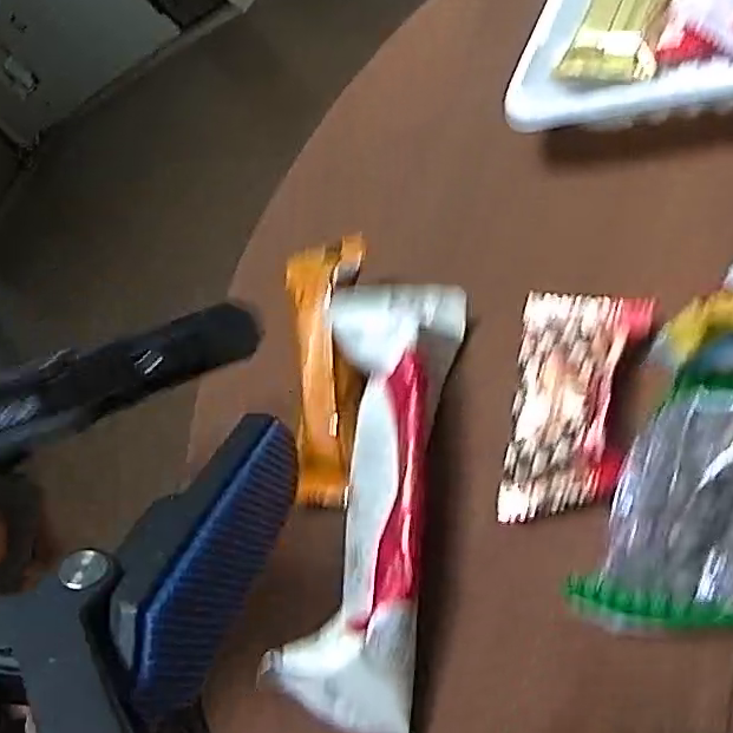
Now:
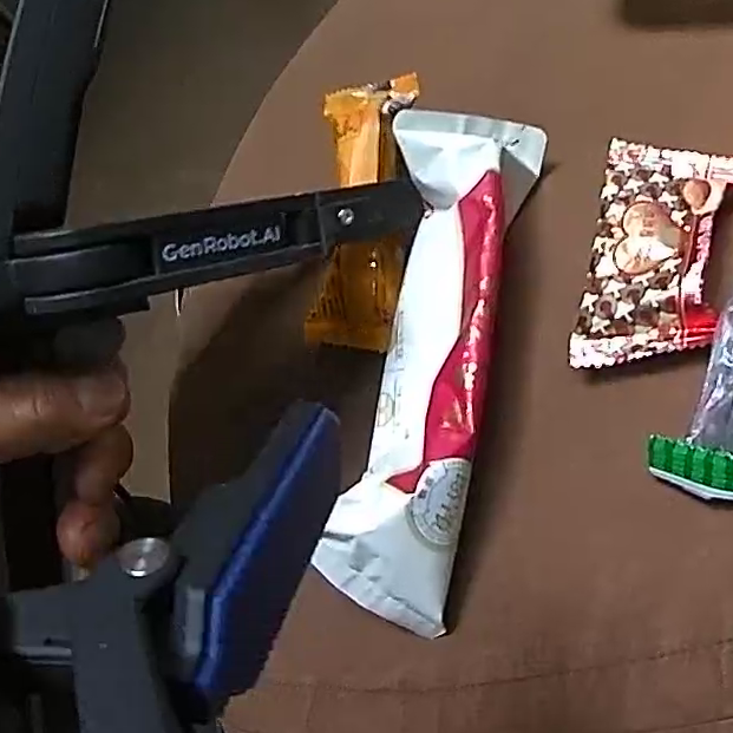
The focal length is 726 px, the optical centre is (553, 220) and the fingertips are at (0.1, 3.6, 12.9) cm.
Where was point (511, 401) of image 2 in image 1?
[453, 548]
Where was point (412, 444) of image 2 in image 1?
[367, 591]
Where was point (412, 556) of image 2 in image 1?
[376, 685]
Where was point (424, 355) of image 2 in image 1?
[372, 513]
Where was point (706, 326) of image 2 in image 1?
[611, 474]
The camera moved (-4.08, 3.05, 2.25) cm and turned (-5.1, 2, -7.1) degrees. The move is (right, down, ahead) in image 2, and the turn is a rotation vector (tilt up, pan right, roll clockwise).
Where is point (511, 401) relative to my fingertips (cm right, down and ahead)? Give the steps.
In image 1: (453, 548)
Lens distortion: too large to triangulate
Depth: about 21.8 cm
Right of the camera: about -1.3 cm
Down from the camera: about 5.6 cm
From the fingertips = (right, down, depth) - fingertips = (-1.3, 5.6, 21.8) - (0.1, 3.6, 12.9) = (-1.4, 2.0, 8.9) cm
If I closed now, would that point be between the fingertips? no
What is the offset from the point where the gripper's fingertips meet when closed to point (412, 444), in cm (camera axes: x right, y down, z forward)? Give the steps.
In image 1: (367, 591)
Lens distortion: too large to triangulate
Depth: about 19.5 cm
Right of the camera: about -4.0 cm
Down from the camera: about 6.3 cm
From the fingertips = (right, down, depth) - fingertips = (-4.0, 6.3, 19.5) - (0.1, 3.6, 12.9) = (-4.1, 2.7, 6.6) cm
If I closed now, would that point be between the fingertips? no
